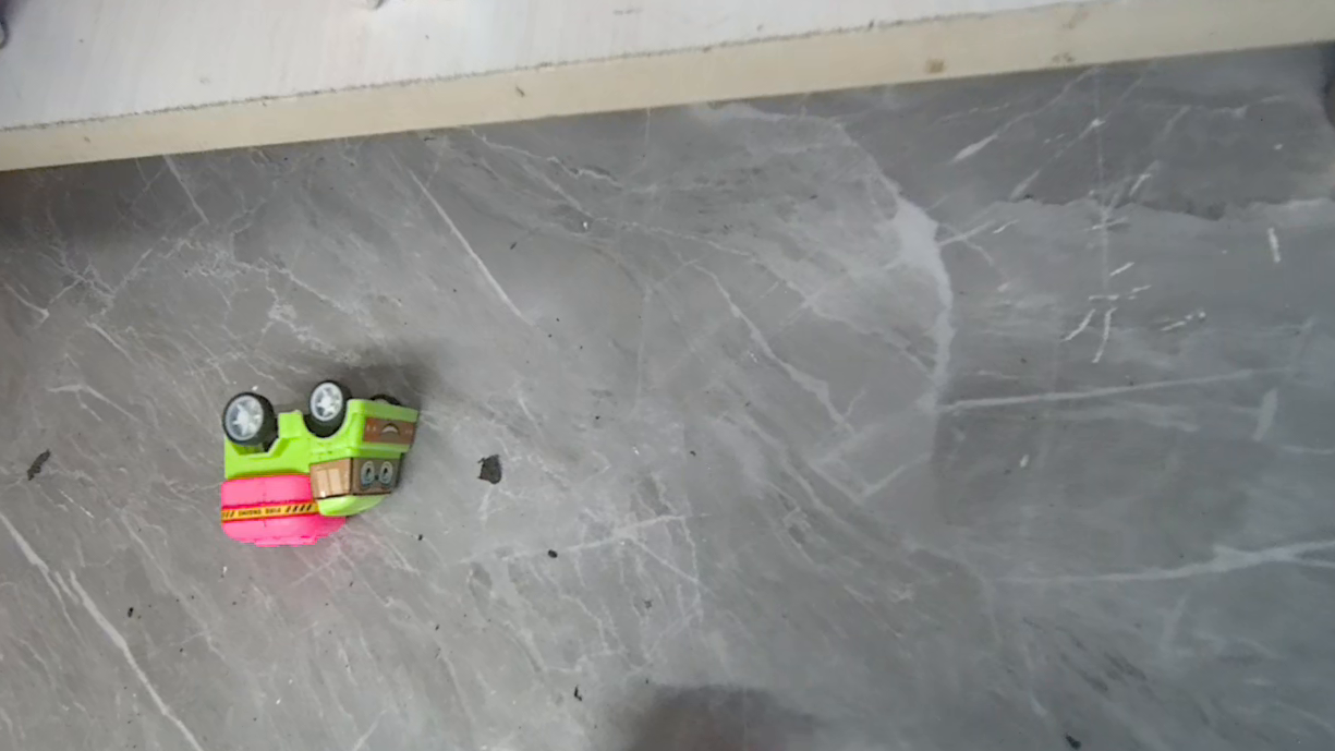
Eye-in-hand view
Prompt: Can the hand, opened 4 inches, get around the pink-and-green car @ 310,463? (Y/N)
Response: Y.

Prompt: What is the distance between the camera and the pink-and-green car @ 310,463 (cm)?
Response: 18.9 centimetres.

